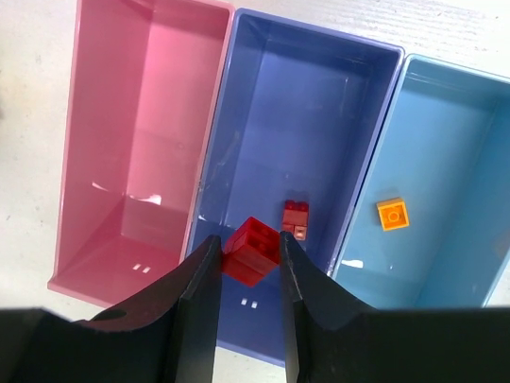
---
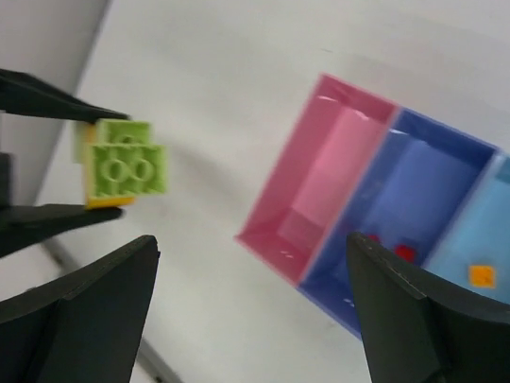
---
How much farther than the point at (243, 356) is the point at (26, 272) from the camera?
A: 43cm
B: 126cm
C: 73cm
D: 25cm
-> D
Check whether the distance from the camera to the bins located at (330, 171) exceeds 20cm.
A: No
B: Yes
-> B
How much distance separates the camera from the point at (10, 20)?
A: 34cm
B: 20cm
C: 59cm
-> C
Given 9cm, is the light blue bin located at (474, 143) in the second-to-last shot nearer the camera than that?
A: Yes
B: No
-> B
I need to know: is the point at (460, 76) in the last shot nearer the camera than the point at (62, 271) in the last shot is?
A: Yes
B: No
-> A
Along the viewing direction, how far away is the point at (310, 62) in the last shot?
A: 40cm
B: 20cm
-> A
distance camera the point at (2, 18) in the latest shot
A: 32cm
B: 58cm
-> B
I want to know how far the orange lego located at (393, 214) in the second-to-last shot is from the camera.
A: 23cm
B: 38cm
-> A
